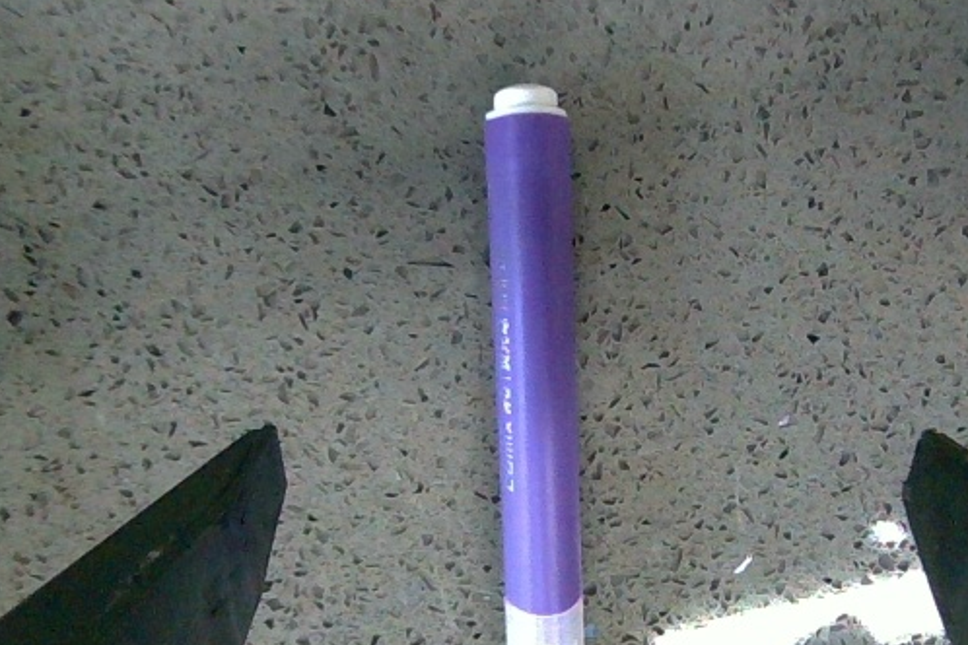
For the fingers to line up with the purple pen at pixel (537, 385), the hand should shift 0.005 m left.
The camera is separated from the purple pen at pixel (537, 385) by 0.148 m.
